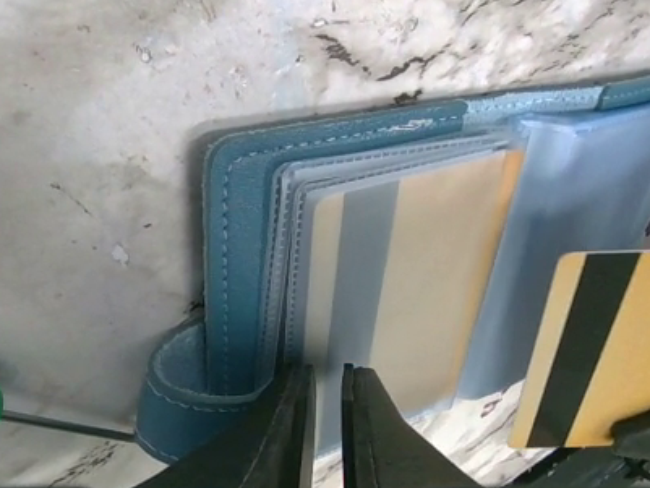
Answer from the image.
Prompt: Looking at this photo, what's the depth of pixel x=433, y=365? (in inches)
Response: 6.9 inches

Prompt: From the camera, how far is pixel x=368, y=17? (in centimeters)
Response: 11.7 centimeters

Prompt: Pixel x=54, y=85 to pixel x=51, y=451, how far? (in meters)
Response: 0.078 meters

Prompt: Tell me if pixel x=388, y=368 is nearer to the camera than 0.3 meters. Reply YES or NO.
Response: YES

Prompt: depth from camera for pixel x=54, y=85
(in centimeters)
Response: 9.5 centimeters

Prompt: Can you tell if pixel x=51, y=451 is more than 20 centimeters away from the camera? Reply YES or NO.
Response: NO

